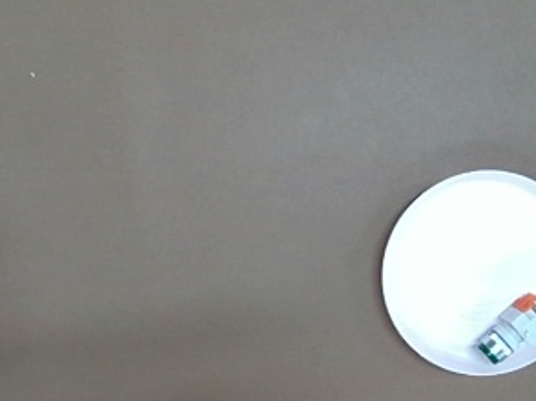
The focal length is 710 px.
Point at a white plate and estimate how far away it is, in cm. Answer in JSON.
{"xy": [485, 237], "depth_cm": 63.7}
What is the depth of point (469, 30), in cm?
61.7
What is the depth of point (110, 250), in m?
0.65
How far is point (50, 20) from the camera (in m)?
0.62
